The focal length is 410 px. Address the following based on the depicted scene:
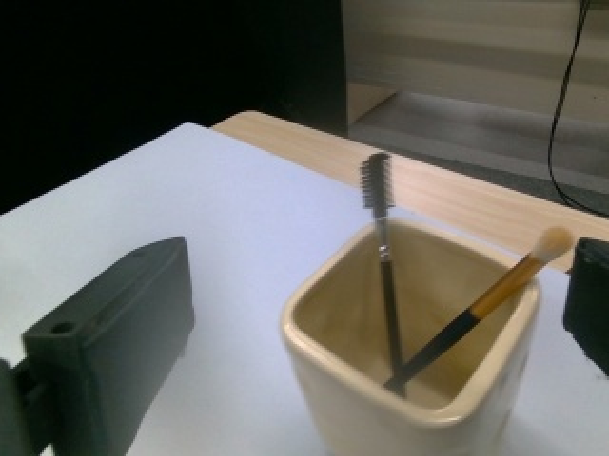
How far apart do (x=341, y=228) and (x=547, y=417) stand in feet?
0.688

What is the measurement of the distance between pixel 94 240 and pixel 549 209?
440 millimetres

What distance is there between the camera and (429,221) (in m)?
0.356

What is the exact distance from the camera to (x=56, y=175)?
3.859ft

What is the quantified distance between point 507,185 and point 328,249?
124.6 cm

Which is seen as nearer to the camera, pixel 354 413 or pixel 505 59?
pixel 354 413

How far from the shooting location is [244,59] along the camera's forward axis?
1504mm

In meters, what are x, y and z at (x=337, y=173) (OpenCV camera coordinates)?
(0.039, -0.062, 0.474)

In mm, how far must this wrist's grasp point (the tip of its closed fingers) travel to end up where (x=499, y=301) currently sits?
75

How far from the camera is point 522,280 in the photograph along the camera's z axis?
14.9 cm

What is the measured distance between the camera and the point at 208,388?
0.272m

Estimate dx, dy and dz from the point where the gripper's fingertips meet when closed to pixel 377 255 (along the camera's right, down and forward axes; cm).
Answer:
(1.7, 0.5, 9.0)

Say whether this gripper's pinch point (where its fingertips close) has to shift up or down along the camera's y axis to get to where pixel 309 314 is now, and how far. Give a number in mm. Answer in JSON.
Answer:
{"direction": "down", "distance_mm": 28}

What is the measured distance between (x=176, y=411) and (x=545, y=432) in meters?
0.215

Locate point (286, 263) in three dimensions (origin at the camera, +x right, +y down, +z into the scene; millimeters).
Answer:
(-14, 29, 347)

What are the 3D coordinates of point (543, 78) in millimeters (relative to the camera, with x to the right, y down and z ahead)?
(726, -454, 1186)

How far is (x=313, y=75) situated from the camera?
136.5cm

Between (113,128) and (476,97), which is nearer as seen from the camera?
(113,128)

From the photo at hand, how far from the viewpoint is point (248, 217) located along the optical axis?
40.7 cm

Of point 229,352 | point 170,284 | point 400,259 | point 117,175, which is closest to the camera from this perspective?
point 170,284

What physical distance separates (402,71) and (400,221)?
1481mm

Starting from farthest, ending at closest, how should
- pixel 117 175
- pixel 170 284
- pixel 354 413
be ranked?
1. pixel 117 175
2. pixel 354 413
3. pixel 170 284

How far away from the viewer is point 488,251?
16.9cm

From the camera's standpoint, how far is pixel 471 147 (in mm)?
1602

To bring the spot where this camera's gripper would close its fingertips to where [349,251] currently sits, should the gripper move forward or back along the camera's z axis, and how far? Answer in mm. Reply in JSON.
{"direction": "forward", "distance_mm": 73}

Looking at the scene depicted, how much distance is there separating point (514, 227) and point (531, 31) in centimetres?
108.0

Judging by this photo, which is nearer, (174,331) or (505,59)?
(174,331)
